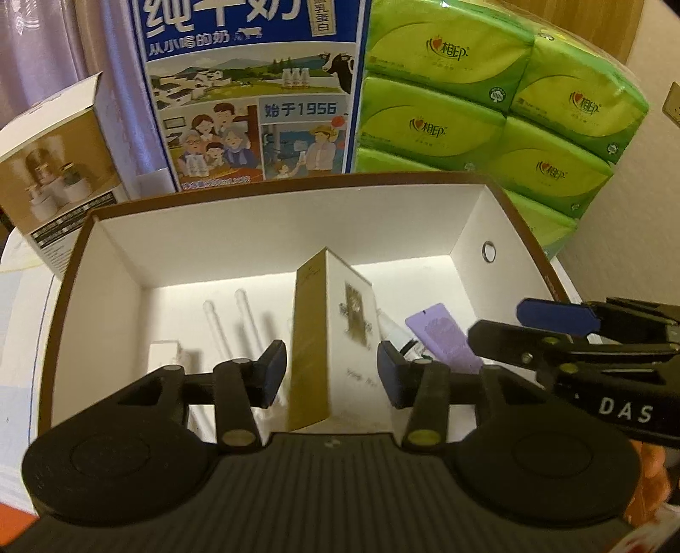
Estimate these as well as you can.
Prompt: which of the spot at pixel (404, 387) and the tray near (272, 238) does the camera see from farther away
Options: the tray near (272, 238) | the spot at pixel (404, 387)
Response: the tray near (272, 238)

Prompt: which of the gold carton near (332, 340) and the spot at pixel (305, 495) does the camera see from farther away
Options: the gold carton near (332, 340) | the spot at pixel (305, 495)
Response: the gold carton near (332, 340)

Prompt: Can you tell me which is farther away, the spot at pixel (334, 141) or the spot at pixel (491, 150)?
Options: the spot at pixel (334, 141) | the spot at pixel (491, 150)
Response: the spot at pixel (334, 141)

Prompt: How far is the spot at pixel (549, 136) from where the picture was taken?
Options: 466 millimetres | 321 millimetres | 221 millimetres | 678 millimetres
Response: 221 millimetres

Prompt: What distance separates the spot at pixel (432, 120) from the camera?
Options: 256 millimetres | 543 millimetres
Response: 256 millimetres

